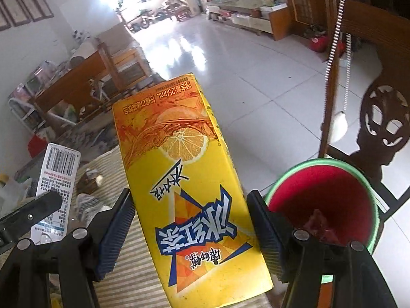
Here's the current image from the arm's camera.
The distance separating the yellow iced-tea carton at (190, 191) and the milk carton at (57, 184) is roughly 0.161 metres.
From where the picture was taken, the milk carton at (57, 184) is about 0.179 metres away.
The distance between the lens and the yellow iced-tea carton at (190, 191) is 0.098 metres.
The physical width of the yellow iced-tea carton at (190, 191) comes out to 0.054 metres.
